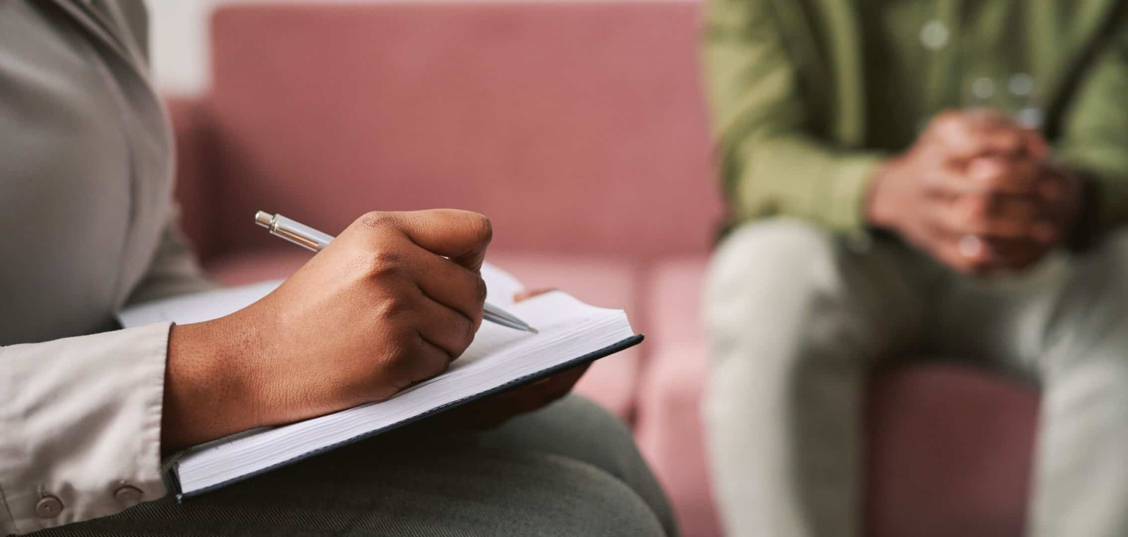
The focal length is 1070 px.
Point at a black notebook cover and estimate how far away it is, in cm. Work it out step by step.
Location: (424, 415)
Edges: (177, 496), (641, 341)
Apparent size = sqrt((641 - 177)^2 + (496 - 341)^2) = 489 px
True size: about 20.0 cm
Distance from the camera = focal length * true size / apparent size = 1070 * 20.0 / 489 = 43.8 cm
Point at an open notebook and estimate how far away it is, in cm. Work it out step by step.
Location: (411, 404)
Edges: (176, 463), (641, 336)
Apparent size = sqrt((641 - 176)^2 + (463 - 336)^2) = 482 px
True size: about 19.3 cm
Distance from the camera = focal length * true size / apparent size = 1070 * 19.3 / 482 = 42.8 cm
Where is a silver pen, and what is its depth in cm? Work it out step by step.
Location: (323, 240)
Edges: (255, 216), (535, 330)
Apparent size = sqrt((535 - 255)^2 + (330 - 216)^2) = 302 px
True size: about 12.7 cm
Distance from the camera = focal length * true size / apparent size = 1070 * 12.7 / 302 = 45.0 cm
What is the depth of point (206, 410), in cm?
41.7
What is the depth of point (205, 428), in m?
0.419
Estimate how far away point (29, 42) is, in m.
0.483
